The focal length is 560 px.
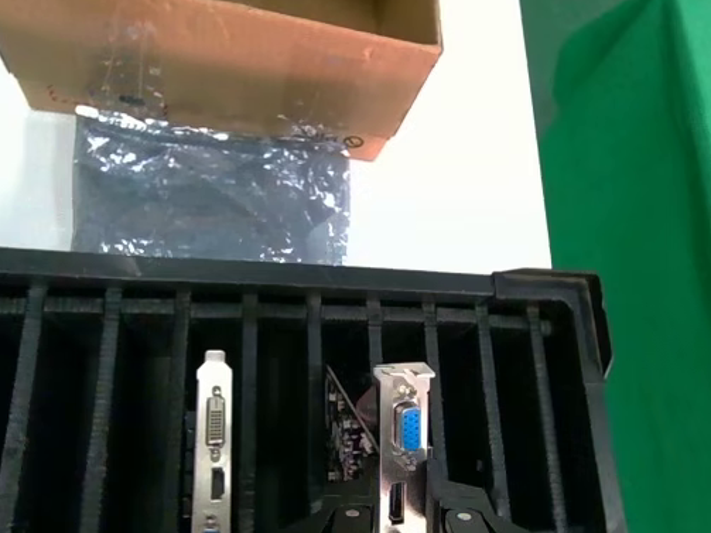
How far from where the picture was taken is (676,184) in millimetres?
754

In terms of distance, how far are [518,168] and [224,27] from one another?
0.343 meters

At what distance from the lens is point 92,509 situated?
11.13 inches

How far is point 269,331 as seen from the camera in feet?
1.205

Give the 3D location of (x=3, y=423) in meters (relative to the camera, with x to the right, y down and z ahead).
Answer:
(-0.213, 0.095, 0.339)

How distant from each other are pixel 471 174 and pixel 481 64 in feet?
0.481

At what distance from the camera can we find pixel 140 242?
44.2cm

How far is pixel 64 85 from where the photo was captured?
43.7 centimetres

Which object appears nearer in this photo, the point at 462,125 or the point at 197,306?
the point at 197,306

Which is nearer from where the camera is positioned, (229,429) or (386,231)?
(229,429)

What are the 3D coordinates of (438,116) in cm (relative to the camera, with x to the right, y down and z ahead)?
(8.8, -15.8, 58.2)

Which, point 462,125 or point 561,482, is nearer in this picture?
point 561,482

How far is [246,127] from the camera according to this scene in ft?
1.591

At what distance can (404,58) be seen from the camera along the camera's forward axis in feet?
1.316

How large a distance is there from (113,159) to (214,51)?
0.130 meters

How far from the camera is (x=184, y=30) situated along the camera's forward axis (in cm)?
38.0

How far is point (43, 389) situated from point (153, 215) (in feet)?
0.593

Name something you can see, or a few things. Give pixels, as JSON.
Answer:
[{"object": "graphics card", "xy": [403, 472]}]
